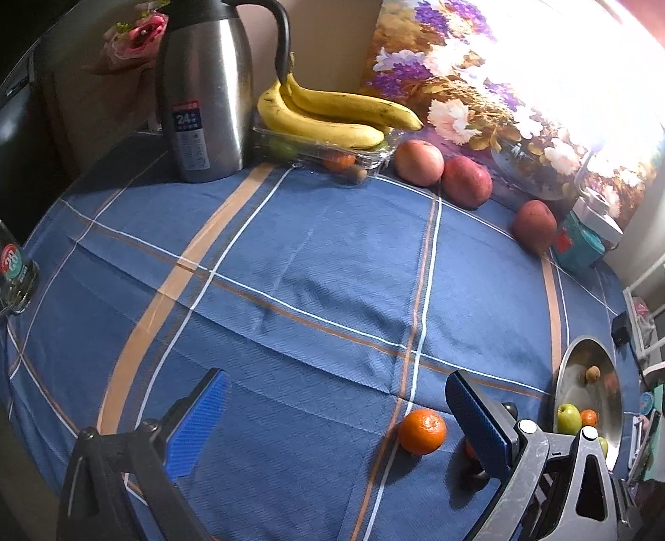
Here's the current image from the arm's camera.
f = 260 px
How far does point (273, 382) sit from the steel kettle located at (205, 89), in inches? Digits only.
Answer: 11.9
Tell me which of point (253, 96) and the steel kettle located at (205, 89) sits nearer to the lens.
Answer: steel kettle located at (205, 89)
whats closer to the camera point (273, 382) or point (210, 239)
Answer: point (273, 382)
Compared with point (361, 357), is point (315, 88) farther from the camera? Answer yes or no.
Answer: yes
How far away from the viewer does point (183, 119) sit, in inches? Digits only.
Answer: 8.8
